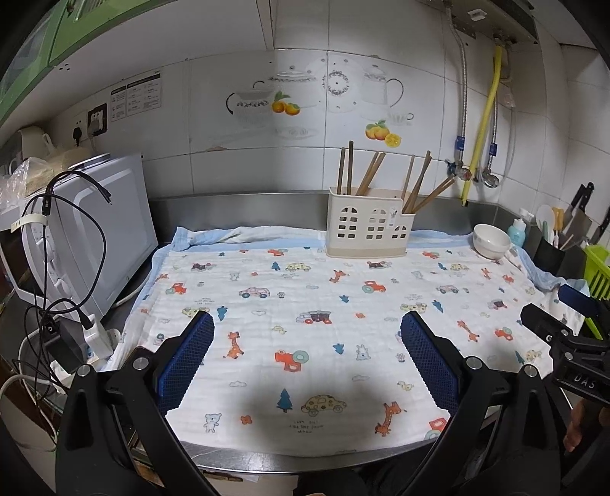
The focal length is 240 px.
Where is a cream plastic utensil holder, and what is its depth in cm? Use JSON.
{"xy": [369, 226], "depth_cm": 47.8}
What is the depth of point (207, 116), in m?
0.46
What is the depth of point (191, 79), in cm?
40.1
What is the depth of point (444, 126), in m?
0.51
